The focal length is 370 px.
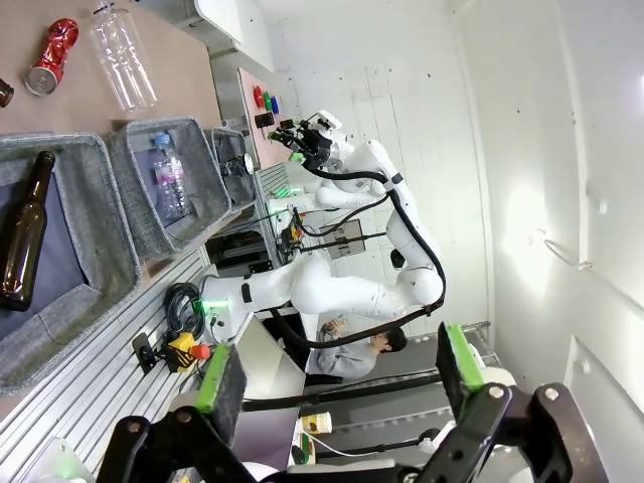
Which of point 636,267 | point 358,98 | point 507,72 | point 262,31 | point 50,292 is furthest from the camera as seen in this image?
point 358,98

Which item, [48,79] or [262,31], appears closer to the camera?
[48,79]

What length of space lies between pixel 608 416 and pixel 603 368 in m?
0.352

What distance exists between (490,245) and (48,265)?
13.002 ft

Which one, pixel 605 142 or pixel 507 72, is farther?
pixel 507 72

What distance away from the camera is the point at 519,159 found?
262.4 centimetres

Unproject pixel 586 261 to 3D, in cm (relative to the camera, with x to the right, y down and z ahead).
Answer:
(175.0, 8.9, 195.9)

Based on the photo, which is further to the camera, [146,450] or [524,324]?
[524,324]

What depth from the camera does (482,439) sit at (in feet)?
0.248

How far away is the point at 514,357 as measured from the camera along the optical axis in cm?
343.1

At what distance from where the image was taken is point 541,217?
2.470m

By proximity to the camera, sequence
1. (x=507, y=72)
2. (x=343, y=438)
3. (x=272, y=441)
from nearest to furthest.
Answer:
(x=272, y=441), (x=507, y=72), (x=343, y=438)

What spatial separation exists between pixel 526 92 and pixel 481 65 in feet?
2.416

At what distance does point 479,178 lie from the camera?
11.481 feet

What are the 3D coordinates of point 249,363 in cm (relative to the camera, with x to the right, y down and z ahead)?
(-24.5, 39.3, 117.7)

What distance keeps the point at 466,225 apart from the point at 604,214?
6.618ft

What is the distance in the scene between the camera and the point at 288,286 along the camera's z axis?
1042 mm

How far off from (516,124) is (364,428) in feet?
9.530

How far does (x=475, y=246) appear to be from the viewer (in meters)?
3.764

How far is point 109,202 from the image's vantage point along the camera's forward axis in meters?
0.434

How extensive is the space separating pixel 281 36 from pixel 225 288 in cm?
311.8

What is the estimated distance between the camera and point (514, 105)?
2.447m

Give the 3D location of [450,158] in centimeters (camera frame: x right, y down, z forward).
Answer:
(130.9, -90.5, 346.6)
